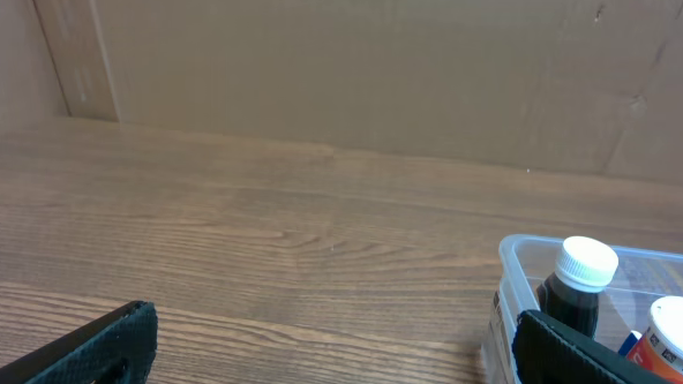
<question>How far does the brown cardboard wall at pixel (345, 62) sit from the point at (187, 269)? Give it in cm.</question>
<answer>37.1 cm</answer>
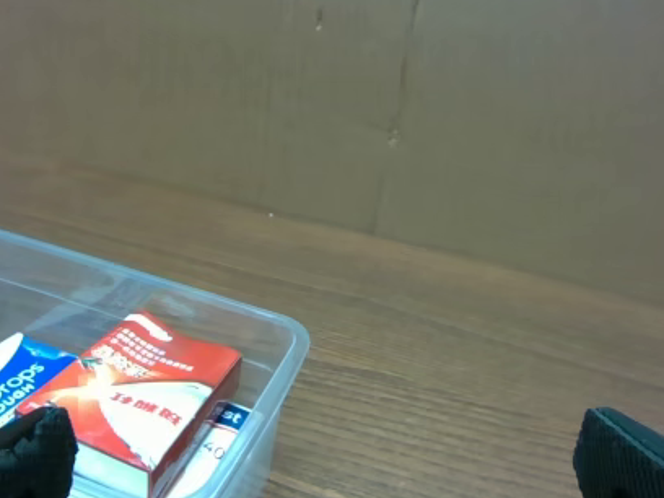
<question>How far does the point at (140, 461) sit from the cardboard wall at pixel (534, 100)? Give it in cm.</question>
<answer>49.8 cm</answer>
